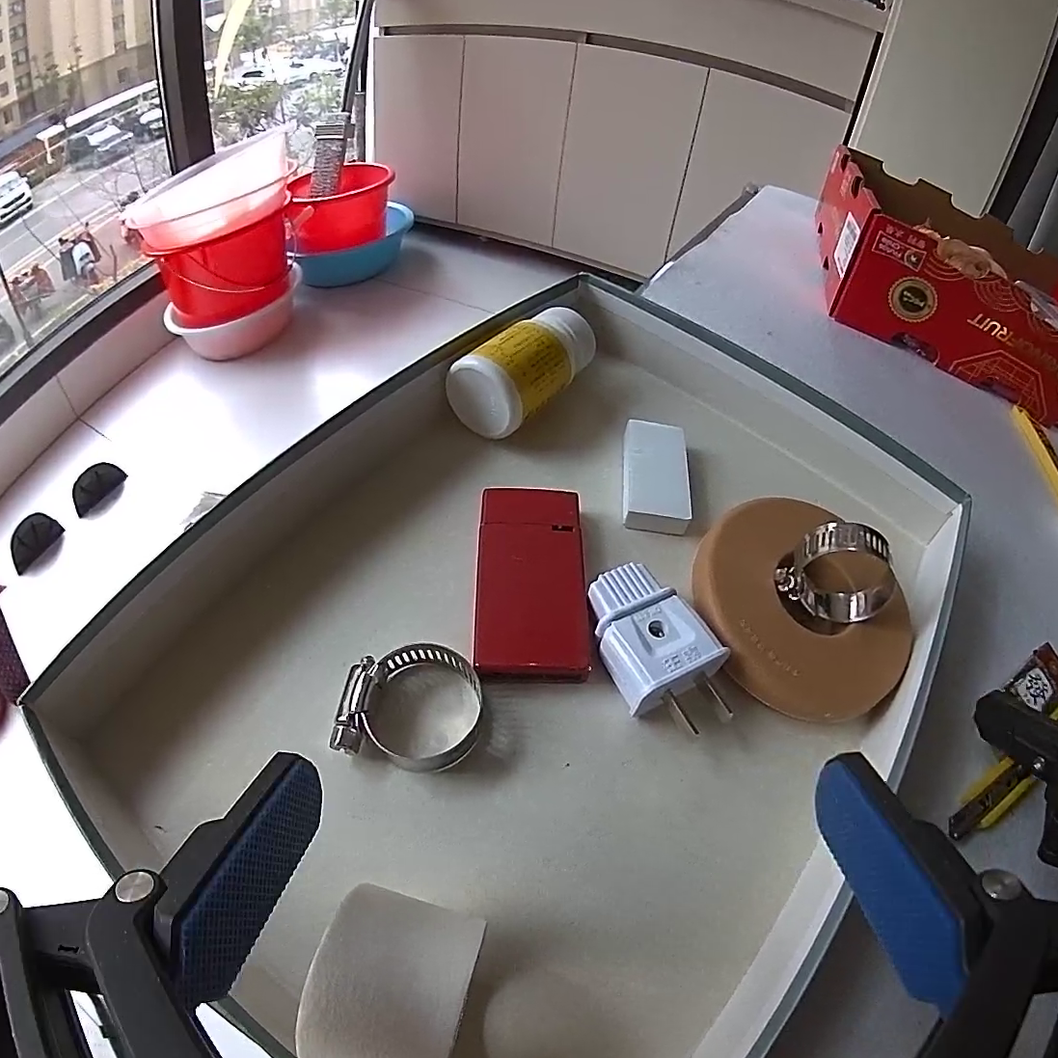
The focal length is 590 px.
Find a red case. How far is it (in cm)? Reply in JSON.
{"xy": [531, 586], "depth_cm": 18.0}
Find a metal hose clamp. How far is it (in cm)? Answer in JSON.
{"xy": [370, 673], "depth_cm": 15.8}
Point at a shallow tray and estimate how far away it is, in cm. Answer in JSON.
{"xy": [655, 882], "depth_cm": 14.9}
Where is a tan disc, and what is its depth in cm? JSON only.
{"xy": [804, 673], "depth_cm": 17.1}
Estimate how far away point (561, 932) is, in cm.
13.9
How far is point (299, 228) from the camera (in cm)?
108.2
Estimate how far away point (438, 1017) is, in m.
0.086
